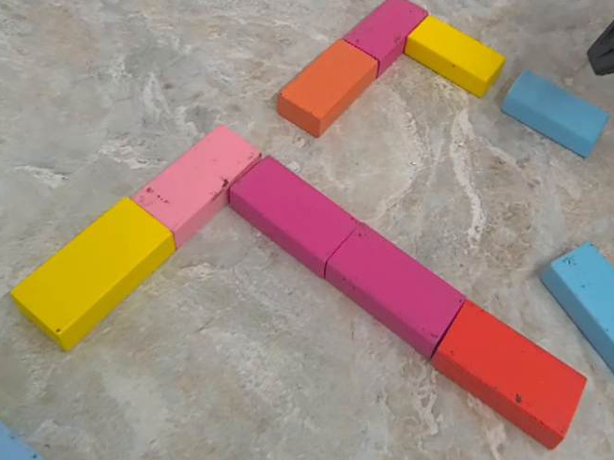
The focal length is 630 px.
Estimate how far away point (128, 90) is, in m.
0.354
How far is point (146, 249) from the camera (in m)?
0.279
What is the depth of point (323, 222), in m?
0.299
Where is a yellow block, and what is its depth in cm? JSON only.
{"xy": [78, 286], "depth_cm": 26.3}
